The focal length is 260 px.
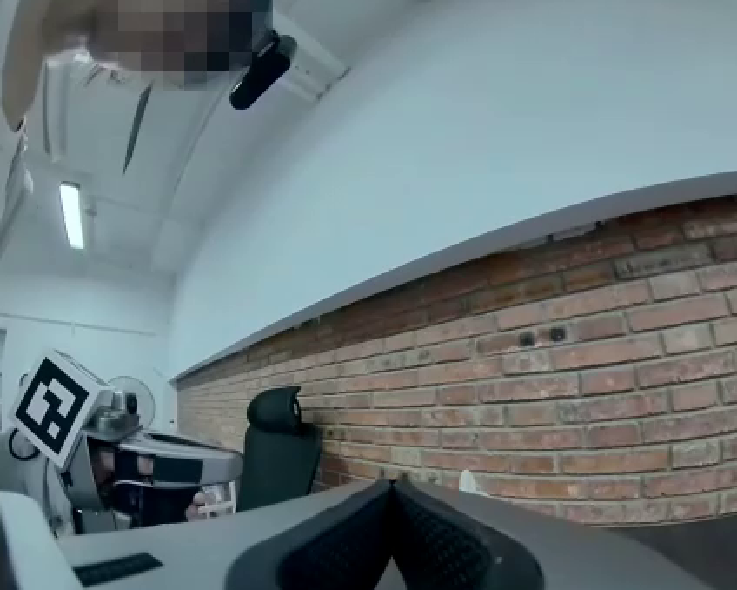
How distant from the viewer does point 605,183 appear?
15.32 inches

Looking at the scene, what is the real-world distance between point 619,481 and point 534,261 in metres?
0.536

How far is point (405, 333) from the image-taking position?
0.785 metres

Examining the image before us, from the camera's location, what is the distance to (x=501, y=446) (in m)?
0.499

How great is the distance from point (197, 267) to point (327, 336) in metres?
2.342

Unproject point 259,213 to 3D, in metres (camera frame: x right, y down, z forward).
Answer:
(-0.646, -0.499, 1.553)

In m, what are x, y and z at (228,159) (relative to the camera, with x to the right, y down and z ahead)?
(-1.210, -1.204, 2.139)

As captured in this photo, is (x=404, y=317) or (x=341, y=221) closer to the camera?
(x=404, y=317)

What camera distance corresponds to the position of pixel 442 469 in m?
0.578

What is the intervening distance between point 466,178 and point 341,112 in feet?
3.002

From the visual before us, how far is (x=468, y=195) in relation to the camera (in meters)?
0.602

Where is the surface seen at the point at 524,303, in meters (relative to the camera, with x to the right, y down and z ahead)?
(0.370, 0.009, 0.568)

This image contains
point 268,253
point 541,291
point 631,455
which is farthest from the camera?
point 268,253

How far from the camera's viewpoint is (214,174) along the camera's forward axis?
2.276 metres

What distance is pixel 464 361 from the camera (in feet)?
2.069

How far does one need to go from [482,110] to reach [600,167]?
0.375 meters

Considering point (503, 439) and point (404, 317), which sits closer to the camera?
point (503, 439)

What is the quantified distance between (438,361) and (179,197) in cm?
305.3

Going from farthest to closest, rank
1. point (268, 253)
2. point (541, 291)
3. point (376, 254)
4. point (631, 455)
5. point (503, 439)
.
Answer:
point (268, 253) → point (376, 254) → point (541, 291) → point (503, 439) → point (631, 455)

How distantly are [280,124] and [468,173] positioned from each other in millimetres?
1815

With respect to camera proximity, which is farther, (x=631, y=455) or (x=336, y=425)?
(x=336, y=425)

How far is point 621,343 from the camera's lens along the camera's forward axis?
394 millimetres

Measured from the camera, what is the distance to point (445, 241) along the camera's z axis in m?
0.611
